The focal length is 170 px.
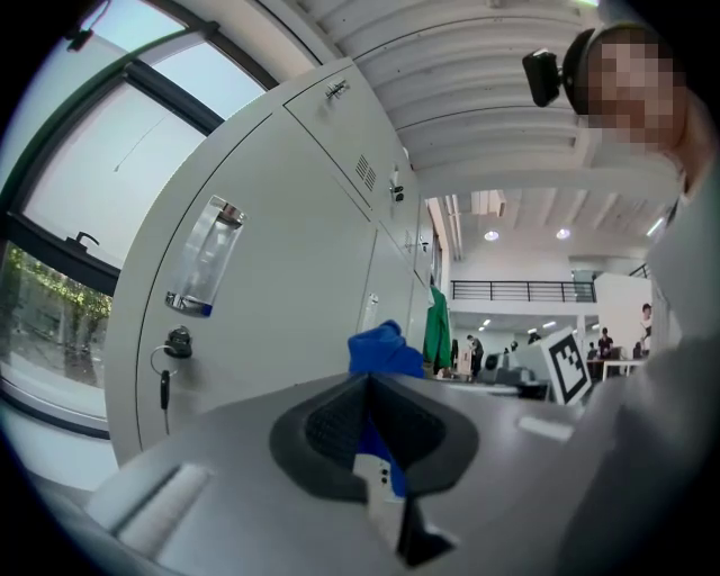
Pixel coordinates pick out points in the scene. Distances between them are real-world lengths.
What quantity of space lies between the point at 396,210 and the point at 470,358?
4622 mm

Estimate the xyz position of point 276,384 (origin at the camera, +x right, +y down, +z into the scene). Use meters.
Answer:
(-0.106, 0.119, 0.179)

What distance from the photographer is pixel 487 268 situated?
489.5 centimetres

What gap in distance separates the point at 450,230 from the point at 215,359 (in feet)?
18.825

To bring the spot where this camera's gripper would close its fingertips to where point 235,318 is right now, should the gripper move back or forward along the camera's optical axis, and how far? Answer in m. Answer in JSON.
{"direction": "forward", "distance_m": 0.036}

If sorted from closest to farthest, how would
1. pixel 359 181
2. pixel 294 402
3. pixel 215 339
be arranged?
pixel 294 402 < pixel 215 339 < pixel 359 181

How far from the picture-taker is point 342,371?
0.284 m

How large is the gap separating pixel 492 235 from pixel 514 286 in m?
1.802

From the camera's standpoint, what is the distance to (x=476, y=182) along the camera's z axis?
129.5cm

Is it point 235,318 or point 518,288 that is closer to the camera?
point 235,318

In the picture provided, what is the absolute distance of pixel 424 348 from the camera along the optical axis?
4.398 ft

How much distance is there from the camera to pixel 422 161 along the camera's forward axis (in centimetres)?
147.9

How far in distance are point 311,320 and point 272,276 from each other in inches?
3.20

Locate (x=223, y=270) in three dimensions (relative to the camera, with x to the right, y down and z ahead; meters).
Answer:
(-0.132, -0.017, 0.135)

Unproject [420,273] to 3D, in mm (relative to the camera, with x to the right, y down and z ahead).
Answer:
(242, -59, 683)

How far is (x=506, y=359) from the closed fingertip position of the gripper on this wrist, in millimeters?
143

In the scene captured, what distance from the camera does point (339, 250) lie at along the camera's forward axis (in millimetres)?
274

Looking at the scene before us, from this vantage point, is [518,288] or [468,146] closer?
[468,146]

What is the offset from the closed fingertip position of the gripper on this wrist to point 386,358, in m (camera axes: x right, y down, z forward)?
(0.010, -0.002, 0.008)

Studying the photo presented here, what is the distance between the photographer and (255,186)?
15.4 cm

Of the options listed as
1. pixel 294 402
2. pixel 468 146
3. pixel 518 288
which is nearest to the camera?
pixel 294 402

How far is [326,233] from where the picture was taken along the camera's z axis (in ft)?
0.821

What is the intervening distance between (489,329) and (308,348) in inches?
274.54

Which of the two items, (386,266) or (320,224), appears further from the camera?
(386,266)

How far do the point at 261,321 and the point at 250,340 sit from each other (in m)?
0.024

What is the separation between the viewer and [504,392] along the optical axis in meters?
0.092

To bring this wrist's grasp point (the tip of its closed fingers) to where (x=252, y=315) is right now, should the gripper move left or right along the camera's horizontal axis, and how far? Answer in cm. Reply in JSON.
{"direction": "left", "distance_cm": 12.5}
